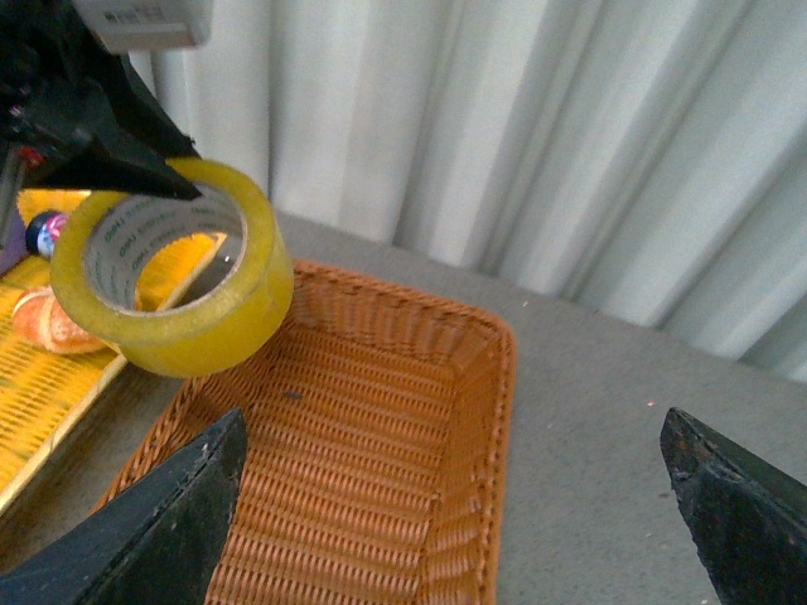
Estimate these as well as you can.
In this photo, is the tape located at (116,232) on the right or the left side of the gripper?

left

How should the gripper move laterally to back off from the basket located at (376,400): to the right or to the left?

right

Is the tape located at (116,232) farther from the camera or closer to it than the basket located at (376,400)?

closer

